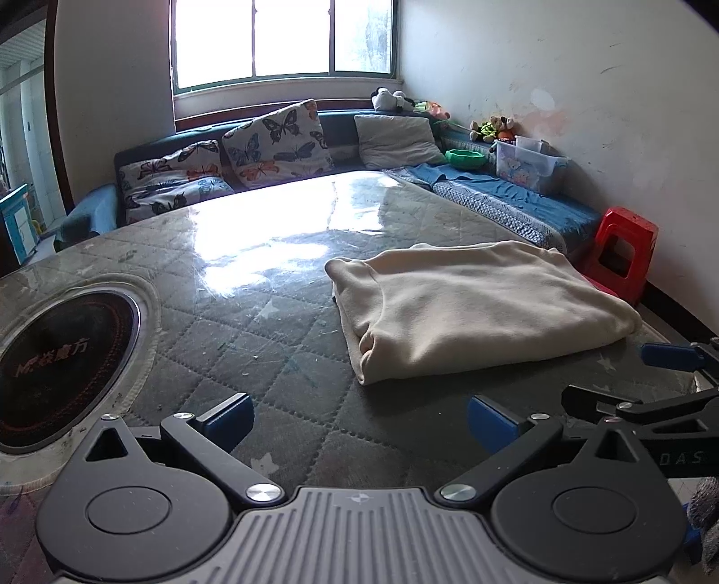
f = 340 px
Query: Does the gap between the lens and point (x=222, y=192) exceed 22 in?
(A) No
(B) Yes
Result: B
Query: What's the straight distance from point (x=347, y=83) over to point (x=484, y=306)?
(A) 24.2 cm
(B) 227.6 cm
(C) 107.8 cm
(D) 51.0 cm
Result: B
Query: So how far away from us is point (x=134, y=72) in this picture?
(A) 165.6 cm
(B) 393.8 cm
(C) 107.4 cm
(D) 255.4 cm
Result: C
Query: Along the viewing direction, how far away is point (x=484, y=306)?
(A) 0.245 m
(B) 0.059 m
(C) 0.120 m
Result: A
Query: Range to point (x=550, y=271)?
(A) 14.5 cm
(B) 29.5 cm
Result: B
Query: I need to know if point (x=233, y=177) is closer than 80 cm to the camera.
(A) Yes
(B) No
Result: B
